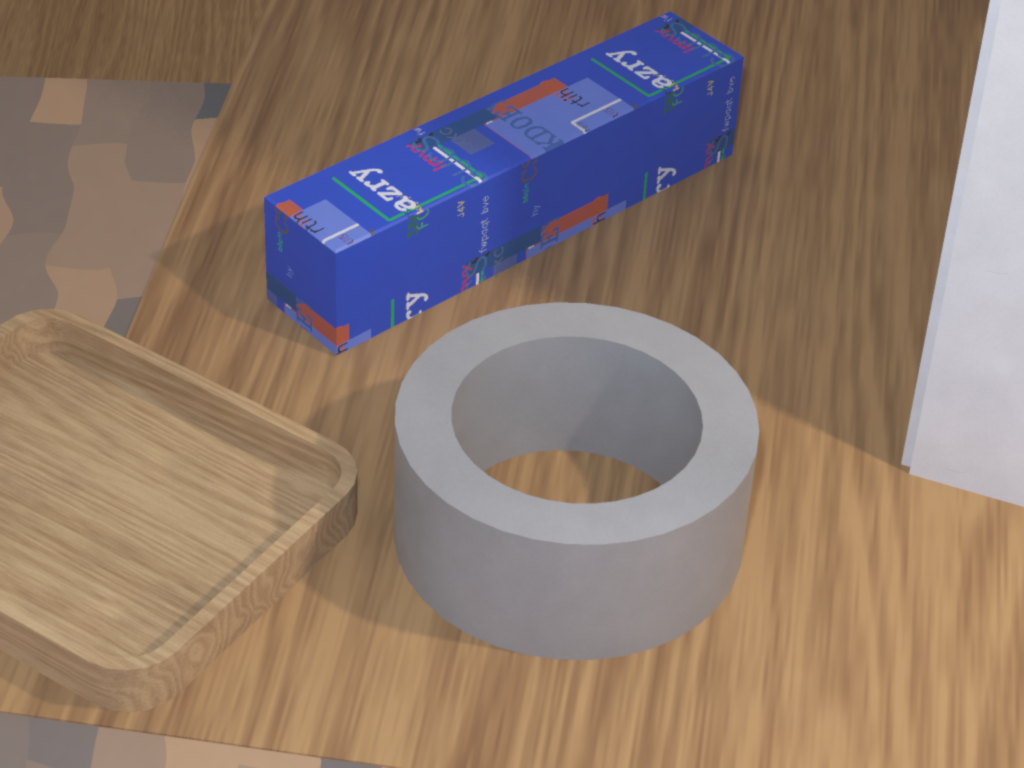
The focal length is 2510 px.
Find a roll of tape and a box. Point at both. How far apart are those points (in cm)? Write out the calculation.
Roll of tape: pixel (563, 551), depth: about 71.6 cm
Box: pixel (498, 180), depth: about 85.5 cm
Difference in the image plane: about 11.9 cm
Depth difference = 85.5 - 71.6 = 13.9 cm
Total distance = sqrt(difference in the image plane^2 + depth difference^2) = sqrt(11.9^2 + 13.9^2) = 18.3 cm
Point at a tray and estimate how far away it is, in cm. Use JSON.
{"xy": [146, 511], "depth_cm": 78.1}
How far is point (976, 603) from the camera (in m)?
0.770
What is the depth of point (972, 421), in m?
0.790
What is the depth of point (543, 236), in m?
0.889
